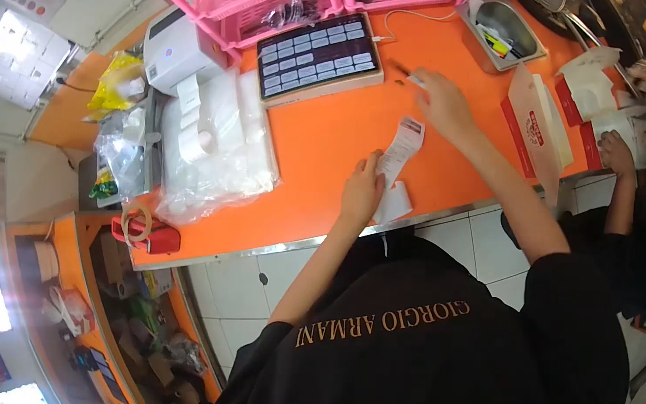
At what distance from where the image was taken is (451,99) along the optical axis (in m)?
0.34

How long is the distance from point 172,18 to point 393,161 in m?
0.63

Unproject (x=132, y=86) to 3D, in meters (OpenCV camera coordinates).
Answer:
(-0.500, -0.283, 0.512)

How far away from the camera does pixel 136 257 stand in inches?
27.25

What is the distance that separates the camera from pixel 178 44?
0.47 meters

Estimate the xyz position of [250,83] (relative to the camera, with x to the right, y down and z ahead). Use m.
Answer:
(-0.173, -0.272, 0.566)

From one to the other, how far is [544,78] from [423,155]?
435mm

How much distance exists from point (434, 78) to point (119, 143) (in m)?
0.74

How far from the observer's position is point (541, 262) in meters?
1.28

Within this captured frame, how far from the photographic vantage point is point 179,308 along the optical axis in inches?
57.79

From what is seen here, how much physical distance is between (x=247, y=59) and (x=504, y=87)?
618mm

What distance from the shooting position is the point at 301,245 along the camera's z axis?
54.8 centimetres

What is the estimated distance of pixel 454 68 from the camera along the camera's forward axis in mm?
544

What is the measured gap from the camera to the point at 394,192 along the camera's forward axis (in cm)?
50.0

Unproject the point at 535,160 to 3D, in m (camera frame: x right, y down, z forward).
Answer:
(0.400, -0.075, 0.386)

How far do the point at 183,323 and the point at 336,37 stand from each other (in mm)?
1755

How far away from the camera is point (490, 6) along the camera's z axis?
416mm
